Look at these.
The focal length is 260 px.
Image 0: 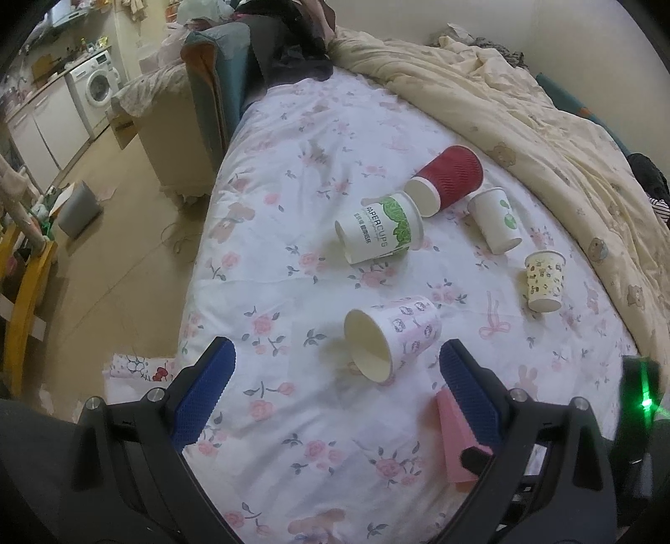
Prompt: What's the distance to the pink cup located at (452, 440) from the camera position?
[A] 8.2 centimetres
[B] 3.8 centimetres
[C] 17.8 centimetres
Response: [C]

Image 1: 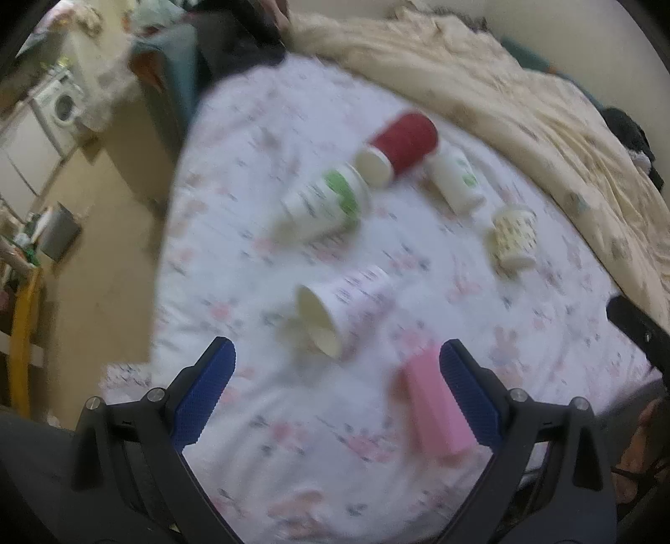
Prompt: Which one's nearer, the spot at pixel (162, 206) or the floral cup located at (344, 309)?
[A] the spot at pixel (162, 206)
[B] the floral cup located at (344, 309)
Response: [B]

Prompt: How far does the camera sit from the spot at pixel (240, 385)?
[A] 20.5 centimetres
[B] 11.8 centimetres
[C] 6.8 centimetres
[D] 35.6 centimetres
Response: [A]

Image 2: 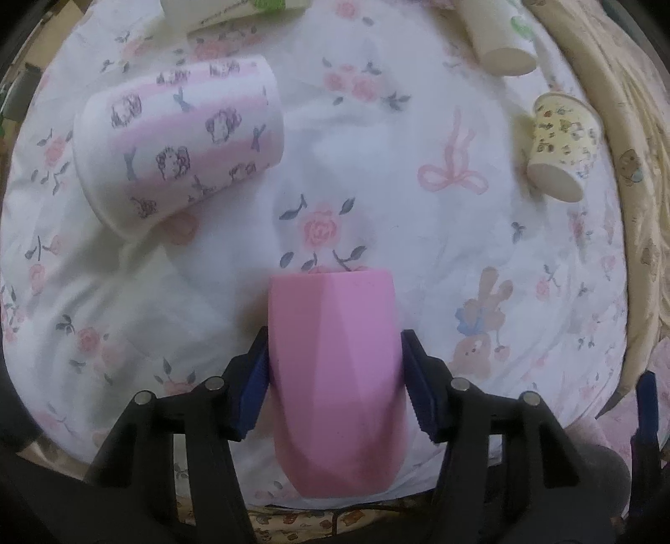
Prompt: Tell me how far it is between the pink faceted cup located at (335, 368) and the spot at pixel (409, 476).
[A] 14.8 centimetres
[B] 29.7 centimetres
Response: [A]

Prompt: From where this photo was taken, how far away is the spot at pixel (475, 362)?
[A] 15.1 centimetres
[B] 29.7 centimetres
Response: [A]

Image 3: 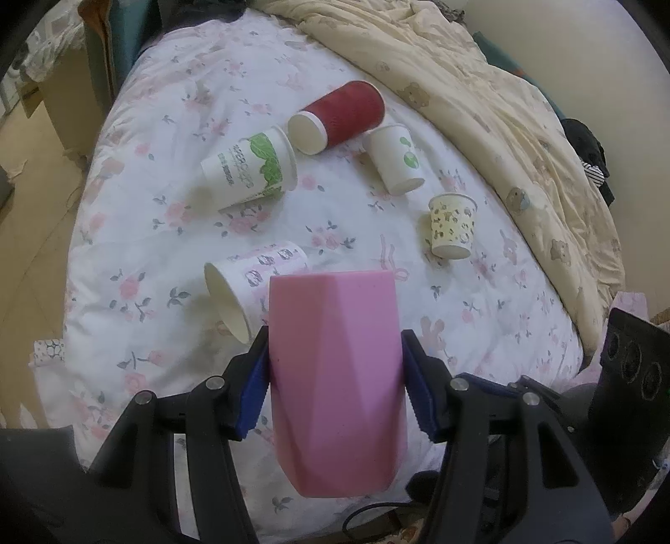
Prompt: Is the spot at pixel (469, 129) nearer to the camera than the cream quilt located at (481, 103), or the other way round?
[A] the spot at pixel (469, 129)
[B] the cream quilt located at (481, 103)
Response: [A]

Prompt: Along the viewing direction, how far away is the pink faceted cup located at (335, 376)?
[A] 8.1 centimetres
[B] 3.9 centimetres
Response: [A]

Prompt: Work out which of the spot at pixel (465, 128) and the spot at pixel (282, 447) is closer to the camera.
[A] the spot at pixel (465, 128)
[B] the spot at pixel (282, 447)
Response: [B]

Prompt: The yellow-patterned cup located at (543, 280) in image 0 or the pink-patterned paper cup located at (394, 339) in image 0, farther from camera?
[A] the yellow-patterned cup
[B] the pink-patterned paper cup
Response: [A]

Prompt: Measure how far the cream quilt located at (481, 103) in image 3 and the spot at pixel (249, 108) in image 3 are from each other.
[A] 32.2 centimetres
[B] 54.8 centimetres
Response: [B]

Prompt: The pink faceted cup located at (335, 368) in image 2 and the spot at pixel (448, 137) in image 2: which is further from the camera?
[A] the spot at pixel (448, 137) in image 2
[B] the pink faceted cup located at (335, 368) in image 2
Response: [A]

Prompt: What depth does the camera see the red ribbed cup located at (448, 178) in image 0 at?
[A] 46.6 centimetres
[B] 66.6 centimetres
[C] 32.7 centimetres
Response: [C]

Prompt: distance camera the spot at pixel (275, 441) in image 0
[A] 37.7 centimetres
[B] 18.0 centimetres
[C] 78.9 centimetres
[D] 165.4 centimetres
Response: [B]

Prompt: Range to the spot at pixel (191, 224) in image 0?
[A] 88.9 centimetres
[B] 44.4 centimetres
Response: [A]

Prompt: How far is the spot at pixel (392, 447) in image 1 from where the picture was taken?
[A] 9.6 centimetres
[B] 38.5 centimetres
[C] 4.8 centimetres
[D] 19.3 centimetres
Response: [D]

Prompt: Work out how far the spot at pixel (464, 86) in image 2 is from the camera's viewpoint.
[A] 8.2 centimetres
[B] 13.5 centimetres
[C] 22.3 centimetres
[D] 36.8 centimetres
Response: [B]

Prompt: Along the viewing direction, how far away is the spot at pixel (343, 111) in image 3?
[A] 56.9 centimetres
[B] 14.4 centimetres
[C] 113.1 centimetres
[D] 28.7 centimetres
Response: [D]

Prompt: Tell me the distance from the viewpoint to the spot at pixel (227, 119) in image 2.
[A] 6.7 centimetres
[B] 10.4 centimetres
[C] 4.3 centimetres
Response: [A]

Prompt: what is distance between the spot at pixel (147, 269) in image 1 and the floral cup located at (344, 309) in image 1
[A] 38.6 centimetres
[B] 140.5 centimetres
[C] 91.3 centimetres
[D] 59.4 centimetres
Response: [C]

